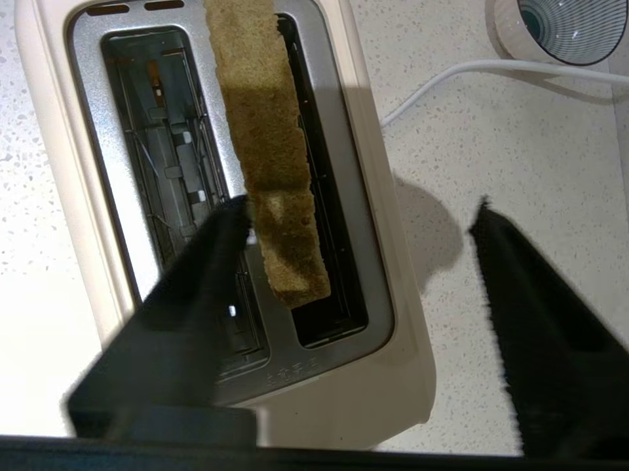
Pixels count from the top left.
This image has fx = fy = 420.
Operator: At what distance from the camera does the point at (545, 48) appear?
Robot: About 0.363 meters from the camera.
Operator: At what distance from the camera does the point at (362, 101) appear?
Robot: About 0.135 meters from the camera.
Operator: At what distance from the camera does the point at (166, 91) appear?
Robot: About 0.127 meters from the camera.
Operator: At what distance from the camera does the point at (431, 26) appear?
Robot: About 0.337 meters from the camera.
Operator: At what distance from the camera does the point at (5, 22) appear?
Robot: About 0.269 meters from the camera.
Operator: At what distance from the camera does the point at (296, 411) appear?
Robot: About 0.130 meters from the camera.
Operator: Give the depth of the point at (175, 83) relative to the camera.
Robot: 0.128 meters from the camera.
